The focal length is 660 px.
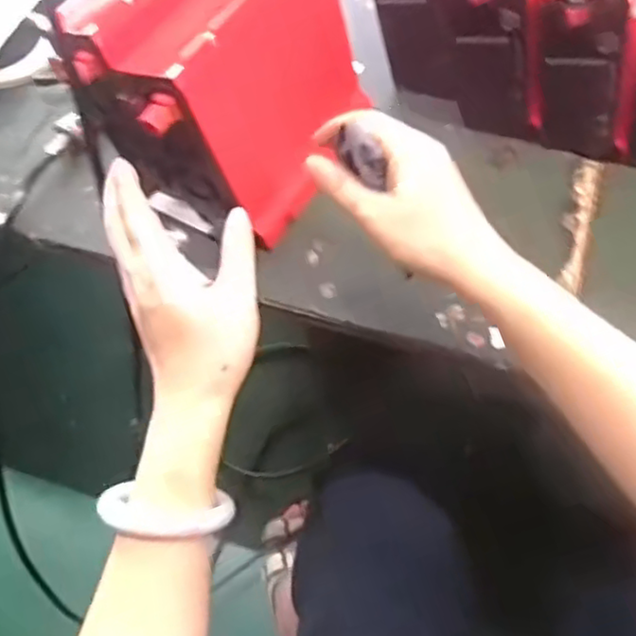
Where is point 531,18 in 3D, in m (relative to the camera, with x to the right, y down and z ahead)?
(0.150, -0.209, 0.454)

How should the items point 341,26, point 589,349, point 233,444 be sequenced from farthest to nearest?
point 233,444 > point 341,26 > point 589,349

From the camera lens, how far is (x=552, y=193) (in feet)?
1.73

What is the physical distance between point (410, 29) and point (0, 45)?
37.3cm

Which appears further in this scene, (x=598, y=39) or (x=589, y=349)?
(x=598, y=39)

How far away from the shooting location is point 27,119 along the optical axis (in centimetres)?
59.2

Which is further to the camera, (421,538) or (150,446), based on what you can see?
(421,538)

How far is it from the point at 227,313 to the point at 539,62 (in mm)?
303

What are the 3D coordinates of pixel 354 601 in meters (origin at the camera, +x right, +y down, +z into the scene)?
(0.032, 0.241, 0.570)

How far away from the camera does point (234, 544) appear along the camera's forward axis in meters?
1.10

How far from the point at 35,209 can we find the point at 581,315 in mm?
424

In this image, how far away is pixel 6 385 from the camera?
1.49 m

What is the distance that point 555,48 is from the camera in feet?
1.52

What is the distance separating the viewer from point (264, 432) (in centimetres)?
118.1

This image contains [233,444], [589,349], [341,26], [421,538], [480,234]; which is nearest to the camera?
[589,349]

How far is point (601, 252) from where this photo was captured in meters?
0.51

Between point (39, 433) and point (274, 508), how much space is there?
0.64m

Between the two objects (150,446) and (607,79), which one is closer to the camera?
(150,446)

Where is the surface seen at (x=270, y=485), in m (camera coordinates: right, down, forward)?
(-0.083, 0.297, 1.185)

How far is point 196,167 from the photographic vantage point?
1.528ft

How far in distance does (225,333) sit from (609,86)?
1.094ft

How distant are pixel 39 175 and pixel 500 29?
1.250 feet

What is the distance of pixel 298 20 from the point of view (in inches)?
18.31
